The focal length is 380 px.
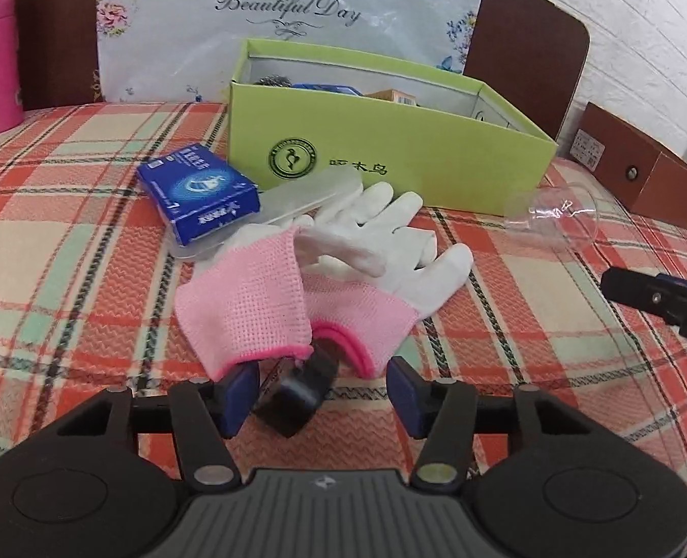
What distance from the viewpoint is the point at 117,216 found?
0.758 ft

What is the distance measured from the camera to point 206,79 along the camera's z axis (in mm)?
402

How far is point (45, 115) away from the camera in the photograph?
1.111 ft

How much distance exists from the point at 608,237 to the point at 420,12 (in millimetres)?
358

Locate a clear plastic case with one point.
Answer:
(309, 195)

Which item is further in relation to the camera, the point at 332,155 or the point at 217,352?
the point at 332,155

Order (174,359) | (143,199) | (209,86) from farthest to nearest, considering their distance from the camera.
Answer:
(209,86) > (143,199) > (174,359)

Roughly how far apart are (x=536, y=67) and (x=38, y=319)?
629mm

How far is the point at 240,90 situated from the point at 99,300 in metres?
0.155

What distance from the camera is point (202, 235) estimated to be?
0.672 feet

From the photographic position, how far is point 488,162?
0.287 meters

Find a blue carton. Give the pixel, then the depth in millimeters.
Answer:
[200, 193], 211 millimeters

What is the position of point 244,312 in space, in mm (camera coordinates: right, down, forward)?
(-37, 13, 138)

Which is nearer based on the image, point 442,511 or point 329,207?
point 442,511

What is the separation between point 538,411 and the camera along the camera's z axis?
0.277 ft

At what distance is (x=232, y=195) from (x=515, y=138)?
225 millimetres

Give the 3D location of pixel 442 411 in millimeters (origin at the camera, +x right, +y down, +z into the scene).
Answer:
(24, 32, 85)

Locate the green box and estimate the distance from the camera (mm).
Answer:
(380, 152), 268 mm

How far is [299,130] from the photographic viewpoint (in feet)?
0.803

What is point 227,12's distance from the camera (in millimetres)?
347
